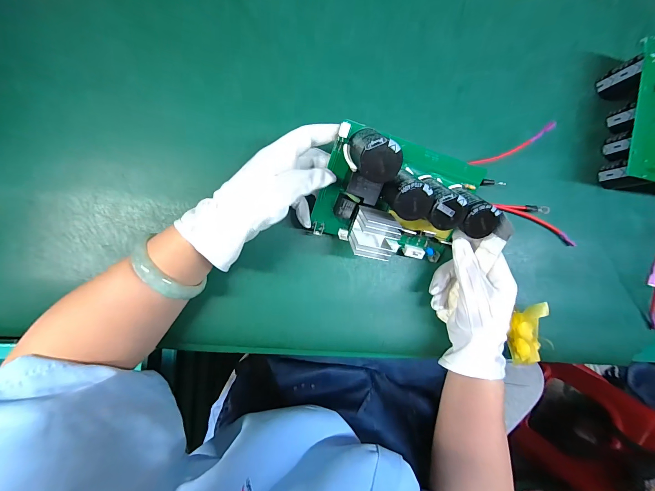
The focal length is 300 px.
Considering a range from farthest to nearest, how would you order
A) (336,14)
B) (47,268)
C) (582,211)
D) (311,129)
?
1. (582,211)
2. (336,14)
3. (47,268)
4. (311,129)

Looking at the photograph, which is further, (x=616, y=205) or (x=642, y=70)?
(x=616, y=205)

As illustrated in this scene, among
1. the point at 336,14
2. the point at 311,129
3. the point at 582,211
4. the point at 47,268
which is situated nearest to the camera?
the point at 311,129

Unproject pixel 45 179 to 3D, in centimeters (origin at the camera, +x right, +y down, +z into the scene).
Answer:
(-27.2, -6.4, 29.8)

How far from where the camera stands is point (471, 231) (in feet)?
0.893

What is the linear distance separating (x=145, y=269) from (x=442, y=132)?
0.340m

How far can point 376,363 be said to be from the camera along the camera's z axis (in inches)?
17.11

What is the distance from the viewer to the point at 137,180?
0.312 meters

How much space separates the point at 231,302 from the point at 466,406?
271 mm

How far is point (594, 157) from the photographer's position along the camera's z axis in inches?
14.70

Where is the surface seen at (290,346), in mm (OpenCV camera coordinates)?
(-40, 112, 335)

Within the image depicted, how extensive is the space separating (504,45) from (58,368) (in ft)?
1.812

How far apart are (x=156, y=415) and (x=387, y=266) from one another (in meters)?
0.250

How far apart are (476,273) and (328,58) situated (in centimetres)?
28.0

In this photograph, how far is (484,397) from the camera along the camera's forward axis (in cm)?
29.5

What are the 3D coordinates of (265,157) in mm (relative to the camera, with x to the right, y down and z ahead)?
(-51, -74, 253)

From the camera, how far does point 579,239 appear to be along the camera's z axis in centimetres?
37.4

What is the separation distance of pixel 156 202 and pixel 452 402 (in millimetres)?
382

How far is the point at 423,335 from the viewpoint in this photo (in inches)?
13.46

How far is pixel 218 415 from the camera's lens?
450mm

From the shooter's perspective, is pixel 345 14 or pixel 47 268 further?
pixel 345 14

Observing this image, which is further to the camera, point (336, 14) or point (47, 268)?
point (336, 14)

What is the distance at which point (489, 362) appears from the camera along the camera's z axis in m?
0.286
